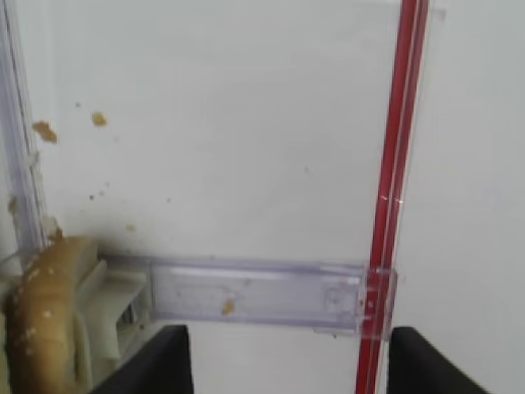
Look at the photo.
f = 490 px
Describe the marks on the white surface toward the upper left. Small scattered brownish specks, like crumbs
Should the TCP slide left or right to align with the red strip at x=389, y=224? For the red strip at x=389, y=224, it's right.
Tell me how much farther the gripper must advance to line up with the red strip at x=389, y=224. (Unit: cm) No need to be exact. Around 11 centimetres forward.
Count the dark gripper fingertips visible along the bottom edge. Two
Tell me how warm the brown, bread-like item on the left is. I can't tell its temperature from a photo.
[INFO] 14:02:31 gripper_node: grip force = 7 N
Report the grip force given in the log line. 7 N
